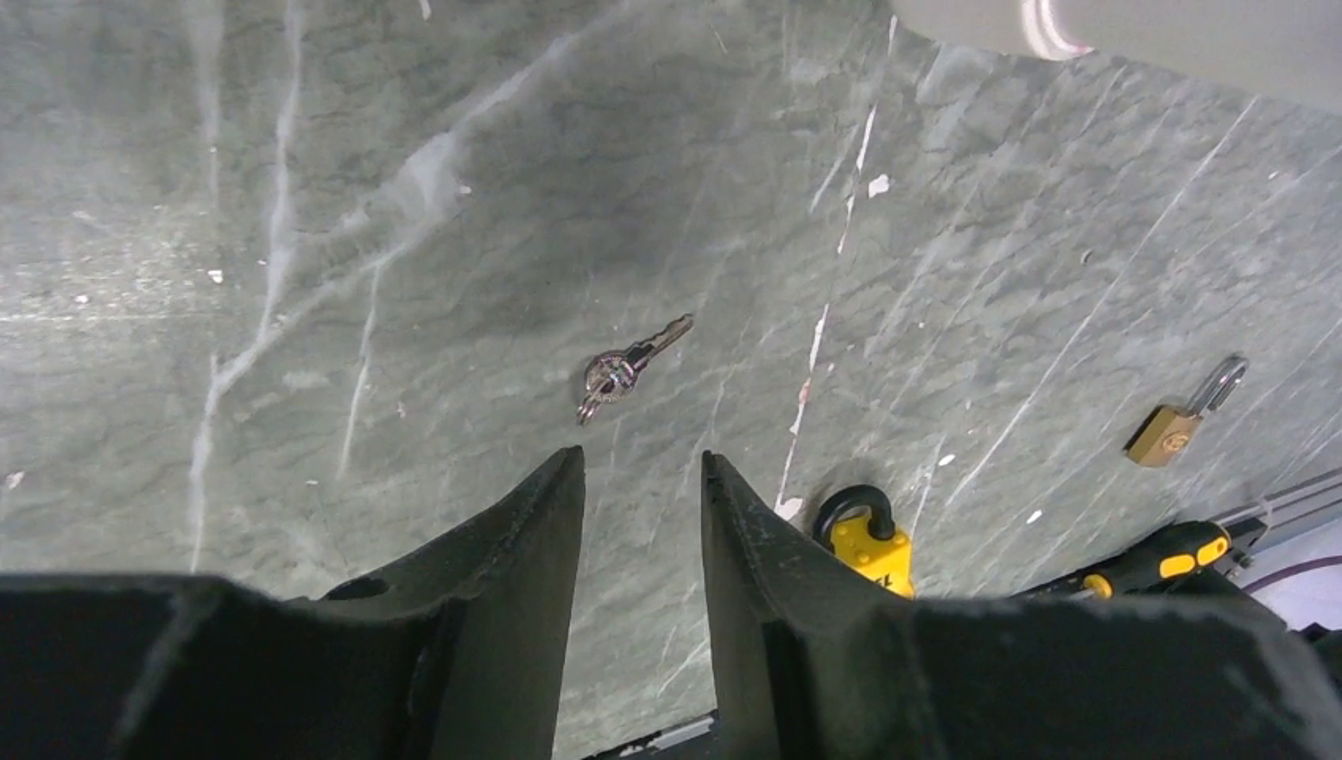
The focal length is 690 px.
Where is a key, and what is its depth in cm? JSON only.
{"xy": [617, 364], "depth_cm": 19.0}
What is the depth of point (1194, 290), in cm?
29.7
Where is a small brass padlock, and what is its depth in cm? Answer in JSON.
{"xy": [1162, 439], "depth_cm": 34.3}
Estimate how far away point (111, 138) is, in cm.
11.8
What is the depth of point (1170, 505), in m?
0.432
